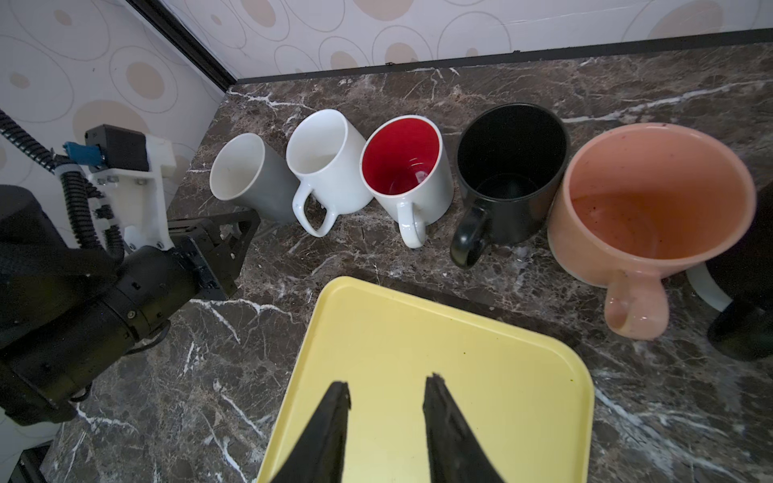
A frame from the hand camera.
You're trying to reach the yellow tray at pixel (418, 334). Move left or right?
right
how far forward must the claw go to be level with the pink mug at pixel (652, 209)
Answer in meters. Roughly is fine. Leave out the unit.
0.14
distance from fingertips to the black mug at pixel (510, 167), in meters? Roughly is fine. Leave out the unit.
0.25
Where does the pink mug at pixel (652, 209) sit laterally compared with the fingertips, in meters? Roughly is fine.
0.22 to the right
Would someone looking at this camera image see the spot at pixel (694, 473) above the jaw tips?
no
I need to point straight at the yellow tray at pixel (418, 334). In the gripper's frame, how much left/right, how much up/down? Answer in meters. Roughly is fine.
0.03 to the right, 0.12 down
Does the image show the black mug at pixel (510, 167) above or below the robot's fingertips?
above
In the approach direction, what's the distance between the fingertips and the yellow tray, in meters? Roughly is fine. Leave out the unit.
0.14
